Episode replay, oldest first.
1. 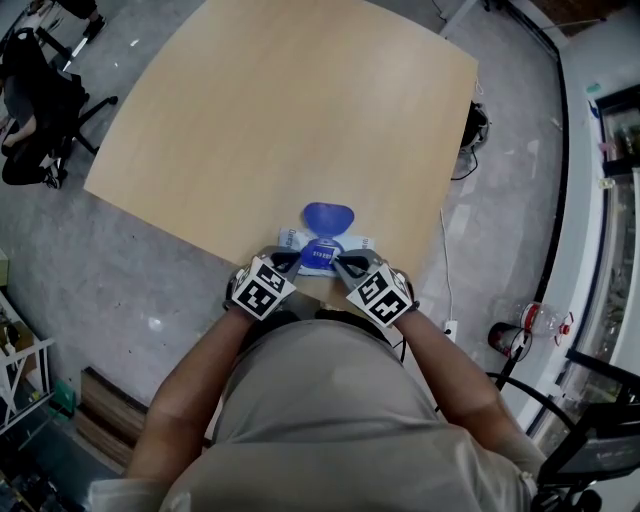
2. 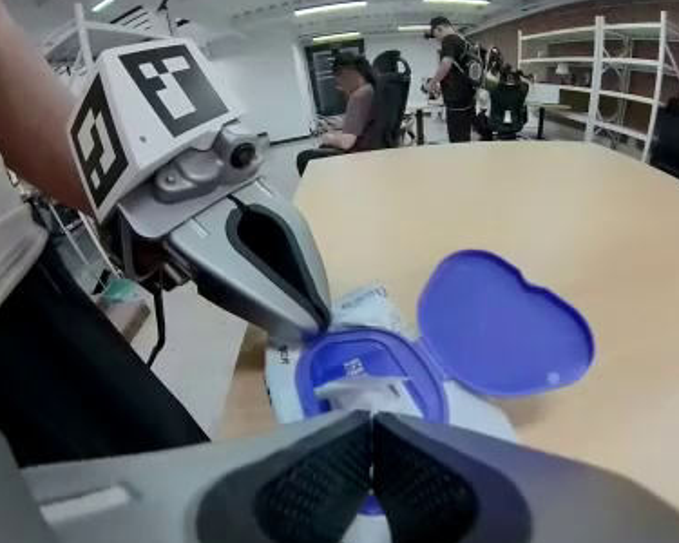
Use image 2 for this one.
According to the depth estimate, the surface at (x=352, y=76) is 142.1 centimetres from the camera.
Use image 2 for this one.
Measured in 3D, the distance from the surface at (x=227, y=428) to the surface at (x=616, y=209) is 61.4 centimetres.
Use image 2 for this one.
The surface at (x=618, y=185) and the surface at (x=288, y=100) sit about 645.5 centimetres from each other.
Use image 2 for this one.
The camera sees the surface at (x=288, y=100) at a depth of 546.6 centimetres.
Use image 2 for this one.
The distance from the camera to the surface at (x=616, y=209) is 31.9 centimetres.
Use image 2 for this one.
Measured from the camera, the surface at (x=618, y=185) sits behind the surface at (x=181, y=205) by 24.7 centimetres.
